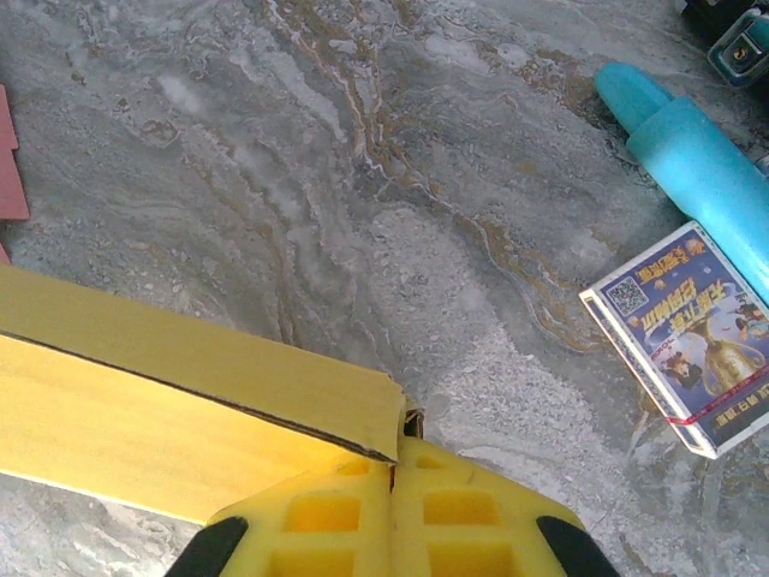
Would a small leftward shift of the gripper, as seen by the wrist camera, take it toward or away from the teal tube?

away from

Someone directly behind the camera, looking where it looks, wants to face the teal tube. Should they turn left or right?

right

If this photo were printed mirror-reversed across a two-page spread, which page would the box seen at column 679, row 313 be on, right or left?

left

